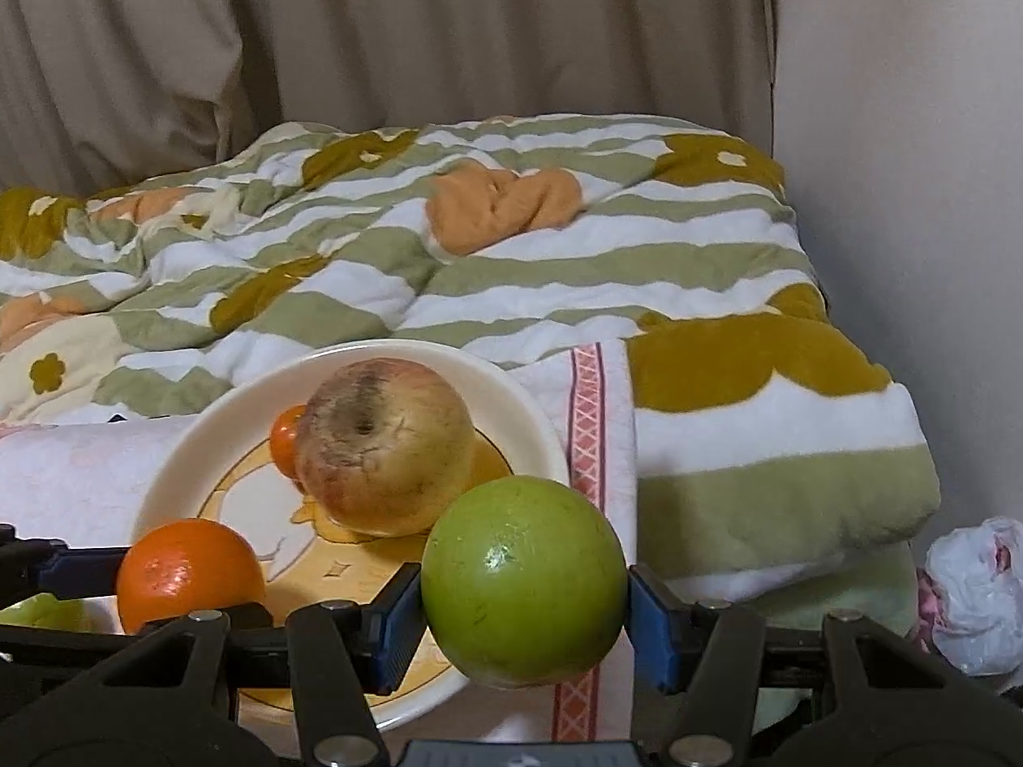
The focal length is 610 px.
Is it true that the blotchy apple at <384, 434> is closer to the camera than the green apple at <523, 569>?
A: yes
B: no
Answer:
B
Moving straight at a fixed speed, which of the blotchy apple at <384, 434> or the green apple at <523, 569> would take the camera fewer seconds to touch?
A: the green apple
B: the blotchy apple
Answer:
A
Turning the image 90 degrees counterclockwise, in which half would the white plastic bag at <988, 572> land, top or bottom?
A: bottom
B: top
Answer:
B
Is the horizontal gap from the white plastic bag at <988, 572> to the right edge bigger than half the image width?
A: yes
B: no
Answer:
B
